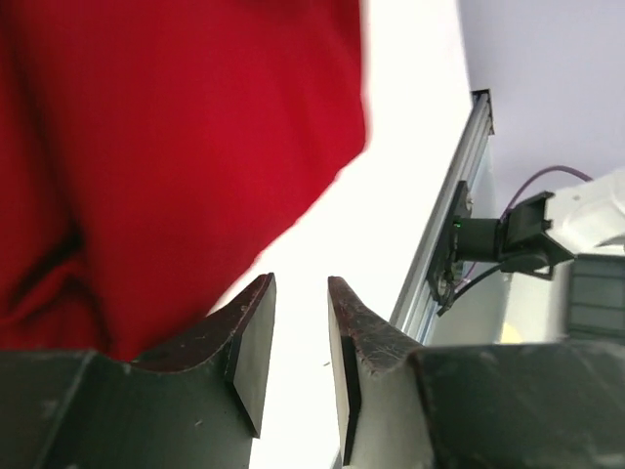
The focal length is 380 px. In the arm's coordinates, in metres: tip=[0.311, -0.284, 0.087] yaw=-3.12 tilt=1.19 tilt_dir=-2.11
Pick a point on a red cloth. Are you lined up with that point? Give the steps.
Red cloth: at (172, 131)
Spot straight below the gripper: (219, 269)
Error right in the picture ≈ -0.024 m
Error up in the picture ≈ 0.059 m
Picture right, in the arm's axes = (cos(yaw), sin(yaw)) = (cos(-3.12), sin(-3.12)) = (-1.000, -0.022)
Picture up, in the arm's axes = (-sin(yaw), cos(yaw)) = (0.022, -1.000)
Move = error right × picture right + error up × picture up = -0.024 × (-1.000, -0.022) + 0.059 × (0.022, -1.000) = (0.025, -0.058) m
Goal = tip + move = (0.311, -0.284) + (0.025, -0.058) = (0.336, -0.342) m
Length of the move = √(0.025² + (-0.058)²) = 0.063 m
Lined up (within 0.02 m)? 0.063 ≥ 0.02, so no
